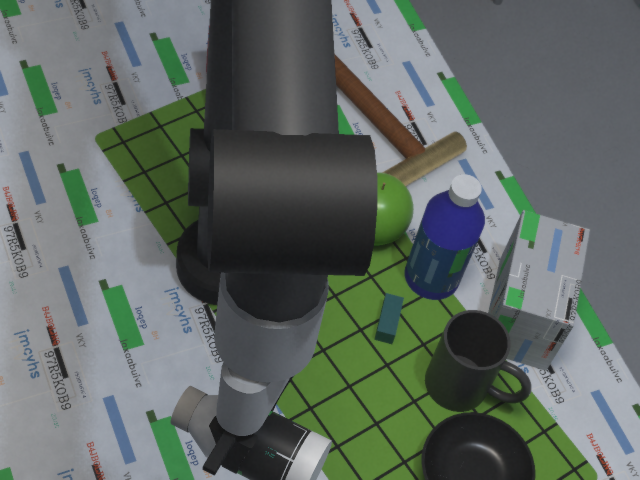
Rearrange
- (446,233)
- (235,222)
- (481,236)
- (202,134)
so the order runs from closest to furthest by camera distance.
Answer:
(235,222), (202,134), (446,233), (481,236)

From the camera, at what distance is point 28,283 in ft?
3.997

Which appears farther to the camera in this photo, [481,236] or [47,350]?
[481,236]

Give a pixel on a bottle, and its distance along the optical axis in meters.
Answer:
(273, 446), 0.792 meters

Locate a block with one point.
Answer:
(389, 318)

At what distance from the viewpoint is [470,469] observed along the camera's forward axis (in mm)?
1160

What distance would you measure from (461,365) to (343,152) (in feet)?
1.888

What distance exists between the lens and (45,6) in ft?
4.696

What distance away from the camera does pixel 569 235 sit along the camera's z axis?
3.990 ft

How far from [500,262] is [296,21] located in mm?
711

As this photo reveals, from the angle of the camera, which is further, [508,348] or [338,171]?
[508,348]

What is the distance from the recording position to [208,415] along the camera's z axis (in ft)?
2.638

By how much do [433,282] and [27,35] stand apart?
0.573 meters

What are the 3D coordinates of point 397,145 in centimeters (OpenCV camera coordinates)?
(8.9, -10.9, 136.0)

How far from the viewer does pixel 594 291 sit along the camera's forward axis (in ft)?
7.307

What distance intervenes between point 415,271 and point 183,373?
26.6cm

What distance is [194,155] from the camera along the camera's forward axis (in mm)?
1070

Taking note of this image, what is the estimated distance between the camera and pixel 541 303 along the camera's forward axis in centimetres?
116.6

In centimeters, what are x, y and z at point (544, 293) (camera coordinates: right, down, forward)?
(22.3, 5.3, 117.3)
